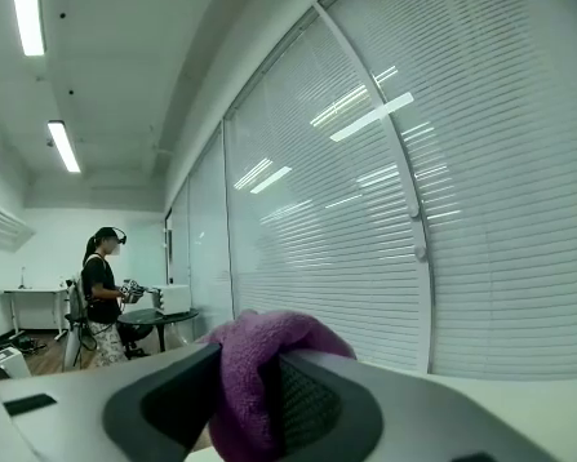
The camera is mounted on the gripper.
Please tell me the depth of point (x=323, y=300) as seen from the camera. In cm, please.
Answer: approx. 74.1 cm
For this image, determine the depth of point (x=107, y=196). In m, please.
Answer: approx. 2.866 m
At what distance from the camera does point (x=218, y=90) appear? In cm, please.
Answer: approx. 159.8 cm
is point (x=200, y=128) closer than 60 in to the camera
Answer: no
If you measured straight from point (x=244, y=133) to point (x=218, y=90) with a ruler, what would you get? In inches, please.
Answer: approx. 32.8 in
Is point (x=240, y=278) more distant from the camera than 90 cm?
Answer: yes
